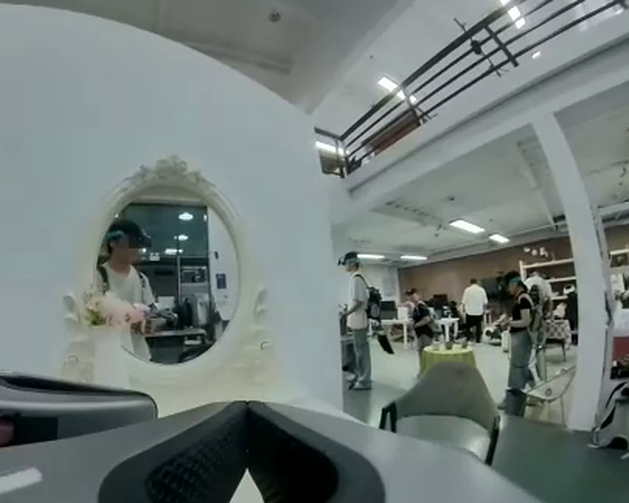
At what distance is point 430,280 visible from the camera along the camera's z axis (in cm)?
518.9

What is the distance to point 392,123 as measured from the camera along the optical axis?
2963 millimetres

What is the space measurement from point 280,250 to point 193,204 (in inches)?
13.90

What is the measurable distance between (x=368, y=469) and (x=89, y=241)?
790 mm

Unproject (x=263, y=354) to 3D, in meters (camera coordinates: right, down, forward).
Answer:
(-0.157, 0.339, 0.709)

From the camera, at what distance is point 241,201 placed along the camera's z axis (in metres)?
0.804

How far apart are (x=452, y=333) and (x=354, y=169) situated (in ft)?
12.124

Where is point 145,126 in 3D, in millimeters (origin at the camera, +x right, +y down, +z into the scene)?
(-564, -472, 651)

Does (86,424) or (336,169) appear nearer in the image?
(86,424)

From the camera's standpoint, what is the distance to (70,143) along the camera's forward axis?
19.45 inches

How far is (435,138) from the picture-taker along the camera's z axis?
2.366m

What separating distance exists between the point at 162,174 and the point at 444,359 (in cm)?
303.0

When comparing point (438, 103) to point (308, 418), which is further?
point (438, 103)

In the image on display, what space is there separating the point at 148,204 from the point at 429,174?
9.027 ft

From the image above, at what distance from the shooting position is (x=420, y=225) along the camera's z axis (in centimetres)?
417.6

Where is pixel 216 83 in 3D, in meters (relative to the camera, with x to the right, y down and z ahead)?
(-0.381, -0.763, 0.877)

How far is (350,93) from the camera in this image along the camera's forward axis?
14.014ft

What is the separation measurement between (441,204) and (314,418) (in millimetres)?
4226

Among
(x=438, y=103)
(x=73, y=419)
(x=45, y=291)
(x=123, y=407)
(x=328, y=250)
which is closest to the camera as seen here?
(x=73, y=419)

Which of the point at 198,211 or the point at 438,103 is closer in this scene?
the point at 198,211

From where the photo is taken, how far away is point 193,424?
66 mm

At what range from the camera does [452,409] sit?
37.53 inches

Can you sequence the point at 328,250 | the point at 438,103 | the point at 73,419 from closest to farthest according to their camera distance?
the point at 73,419
the point at 328,250
the point at 438,103
